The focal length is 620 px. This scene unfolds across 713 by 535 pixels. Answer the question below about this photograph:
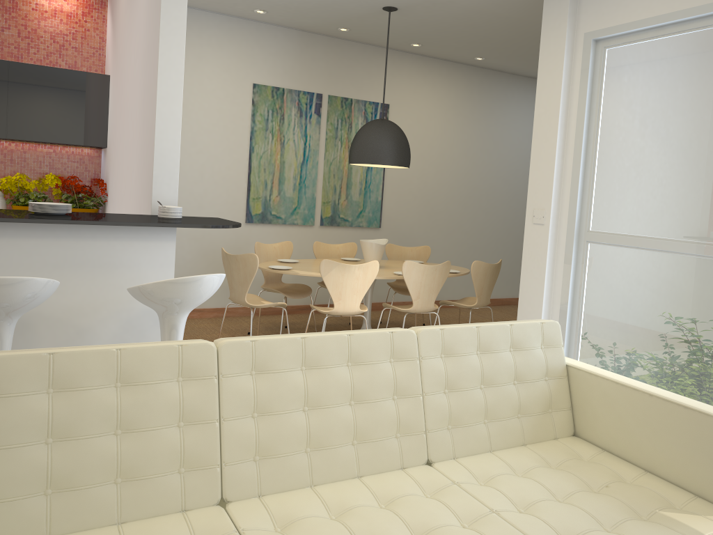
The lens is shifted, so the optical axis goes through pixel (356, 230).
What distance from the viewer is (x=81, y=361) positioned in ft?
5.86

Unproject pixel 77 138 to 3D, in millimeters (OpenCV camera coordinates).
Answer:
(-2498, -825, 5522)

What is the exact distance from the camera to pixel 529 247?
4797mm

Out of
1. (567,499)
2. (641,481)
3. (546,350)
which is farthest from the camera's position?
(546,350)

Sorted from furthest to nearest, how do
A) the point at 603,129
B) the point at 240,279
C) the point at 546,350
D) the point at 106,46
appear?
the point at 106,46
the point at 240,279
the point at 603,129
the point at 546,350

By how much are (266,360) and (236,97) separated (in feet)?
16.3

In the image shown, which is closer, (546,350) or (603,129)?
(546,350)

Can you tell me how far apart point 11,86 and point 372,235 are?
408 centimetres

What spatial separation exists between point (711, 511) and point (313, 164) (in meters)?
5.51

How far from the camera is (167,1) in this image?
3.77 m

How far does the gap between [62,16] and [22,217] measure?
11.7ft

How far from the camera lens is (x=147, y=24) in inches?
162

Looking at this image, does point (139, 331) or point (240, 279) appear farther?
point (240, 279)

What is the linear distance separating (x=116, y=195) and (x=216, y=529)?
12.6 feet

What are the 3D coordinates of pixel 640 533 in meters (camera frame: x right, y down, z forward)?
(0.88, 0.94, 1.92)

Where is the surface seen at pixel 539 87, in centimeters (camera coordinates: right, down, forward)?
(141, -111, 475)

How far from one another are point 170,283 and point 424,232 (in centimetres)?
544

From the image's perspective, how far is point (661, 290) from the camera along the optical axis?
13.1ft

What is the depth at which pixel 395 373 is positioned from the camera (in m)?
2.29

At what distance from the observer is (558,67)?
459 cm

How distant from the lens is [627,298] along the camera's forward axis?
13.8 ft

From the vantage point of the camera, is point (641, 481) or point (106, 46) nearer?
point (641, 481)

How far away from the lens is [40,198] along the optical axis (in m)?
5.31
